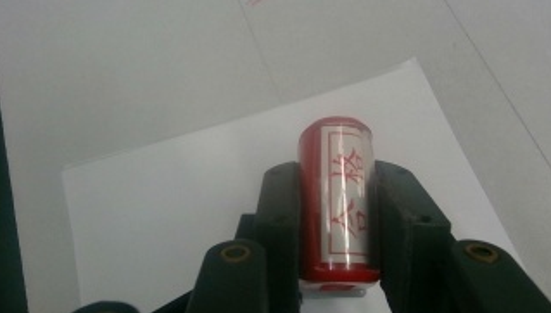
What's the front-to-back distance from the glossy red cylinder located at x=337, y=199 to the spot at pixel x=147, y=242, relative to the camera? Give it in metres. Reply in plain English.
Roughly 0.049 metres farther from the camera.
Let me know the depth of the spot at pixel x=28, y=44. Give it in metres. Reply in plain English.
It's about 0.169 metres away.
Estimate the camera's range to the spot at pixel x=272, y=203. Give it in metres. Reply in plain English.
Approximately 0.083 metres.
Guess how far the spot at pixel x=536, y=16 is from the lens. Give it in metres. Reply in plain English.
It's roughly 0.169 metres from the lens.
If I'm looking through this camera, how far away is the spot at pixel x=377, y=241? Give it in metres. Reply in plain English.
About 0.085 metres.
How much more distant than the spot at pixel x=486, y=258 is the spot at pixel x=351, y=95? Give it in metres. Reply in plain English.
0.089 metres behind.
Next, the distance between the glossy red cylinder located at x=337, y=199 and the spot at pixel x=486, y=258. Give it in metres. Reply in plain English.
About 0.033 metres, straight-line.
